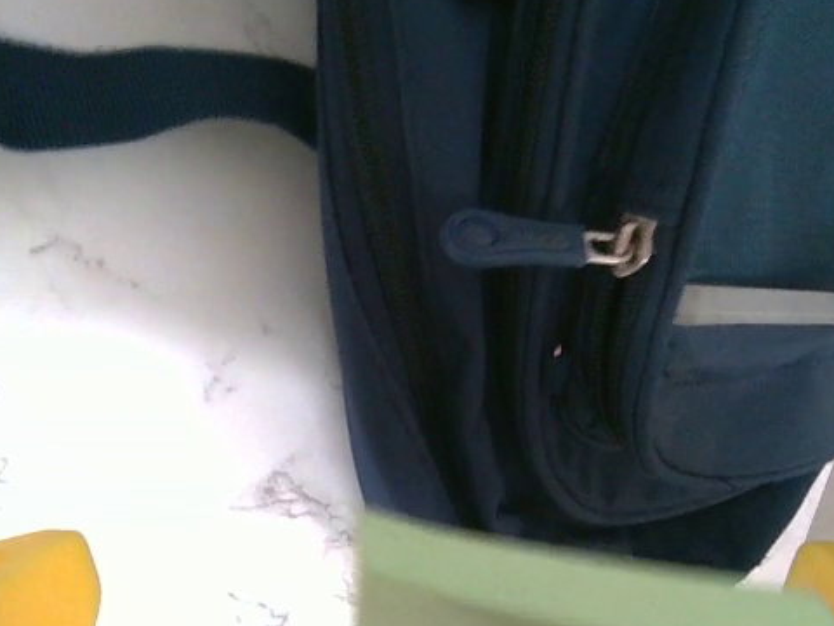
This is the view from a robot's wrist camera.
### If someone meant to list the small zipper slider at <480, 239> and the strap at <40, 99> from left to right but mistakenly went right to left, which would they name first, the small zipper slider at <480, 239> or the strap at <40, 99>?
the small zipper slider

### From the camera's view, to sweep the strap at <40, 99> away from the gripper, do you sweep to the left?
yes

